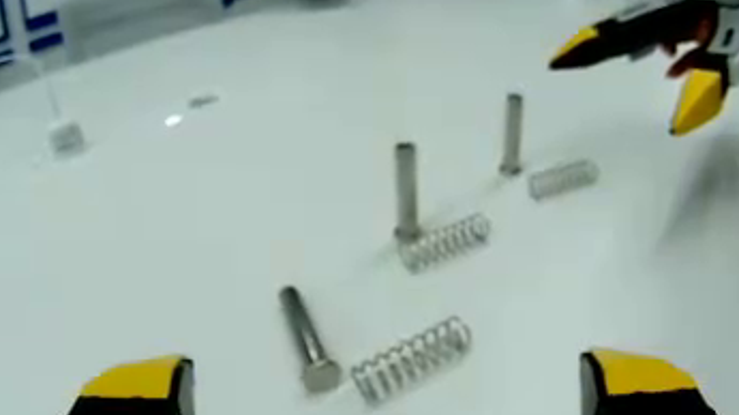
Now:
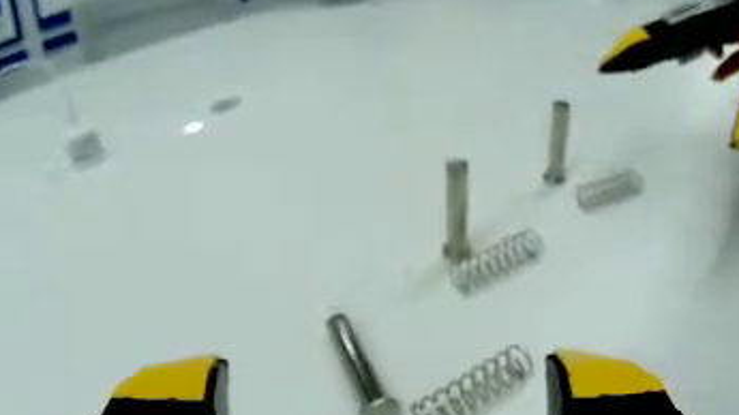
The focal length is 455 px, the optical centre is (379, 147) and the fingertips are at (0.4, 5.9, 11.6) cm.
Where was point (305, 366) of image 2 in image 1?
[261, 343]
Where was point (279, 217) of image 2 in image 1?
[245, 203]
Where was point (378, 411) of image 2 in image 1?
[318, 372]
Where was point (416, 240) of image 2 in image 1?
[371, 225]
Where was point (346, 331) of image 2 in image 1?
[295, 302]
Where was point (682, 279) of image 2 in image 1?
[634, 263]
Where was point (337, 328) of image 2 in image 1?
[287, 299]
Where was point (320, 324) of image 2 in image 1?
[273, 297]
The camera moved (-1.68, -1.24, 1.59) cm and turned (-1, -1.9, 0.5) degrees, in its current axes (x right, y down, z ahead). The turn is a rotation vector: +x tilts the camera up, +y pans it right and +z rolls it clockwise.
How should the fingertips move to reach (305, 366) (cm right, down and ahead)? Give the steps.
In image 1: (261, 343)
Lens distortion: too large to triangulate
Depth ≈ 18.5 cm
Right of the camera ≈ -3.3 cm
Down from the camera ≈ 9.8 cm
From the fingertips = (right, down, depth) - fingertips = (-3.3, 9.8, 18.5) - (0.4, 5.9, 11.6) = (-3.7, 3.9, 6.9) cm
If I closed now, would that point be between the fingertips? no
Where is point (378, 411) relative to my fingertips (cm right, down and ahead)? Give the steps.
In image 1: (318, 372)
Lens distortion: too large to triangulate
Depth ≈ 15.0 cm
Right of the camera ≈ -0.1 cm
Down from the camera ≈ 9.9 cm
From the fingertips = (right, down, depth) - fingertips = (-0.1, 9.9, 15.0) - (0.4, 5.9, 11.6) = (-0.5, 4.0, 3.4) cm
If I closed now, would that point be between the fingertips? no
